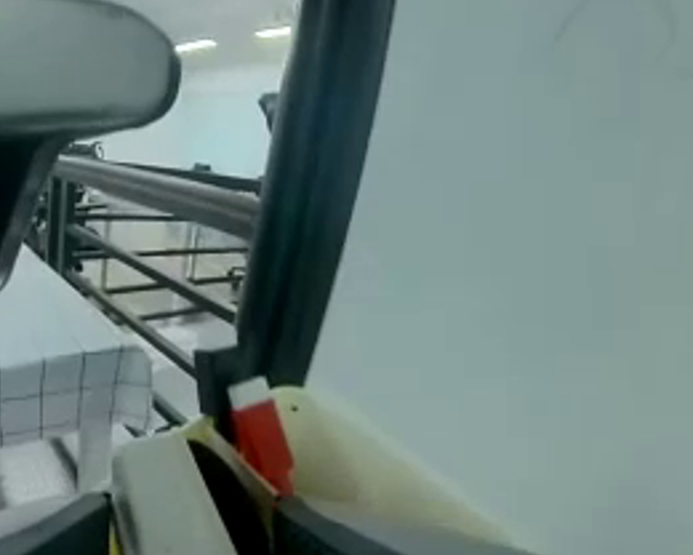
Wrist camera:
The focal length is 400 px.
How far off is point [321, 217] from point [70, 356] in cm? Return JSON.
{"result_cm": 56.9}
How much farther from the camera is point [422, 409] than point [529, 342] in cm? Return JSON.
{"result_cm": 2.1}
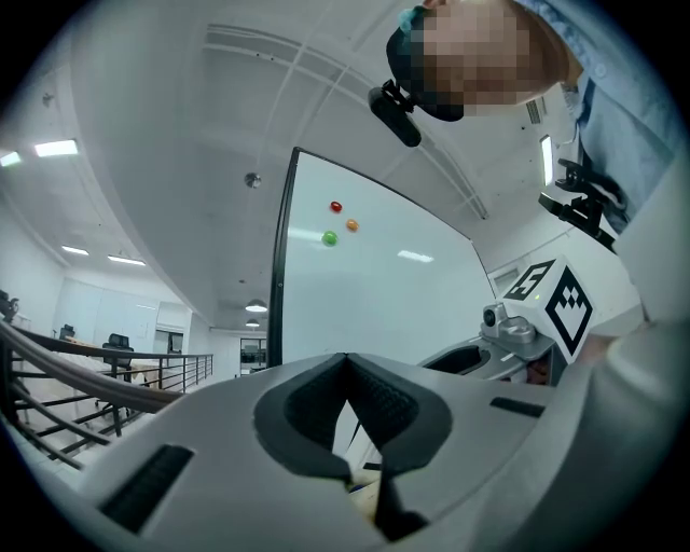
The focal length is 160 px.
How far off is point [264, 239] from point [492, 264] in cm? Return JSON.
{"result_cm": 518.1}
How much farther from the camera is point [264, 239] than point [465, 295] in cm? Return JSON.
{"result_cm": 254.3}
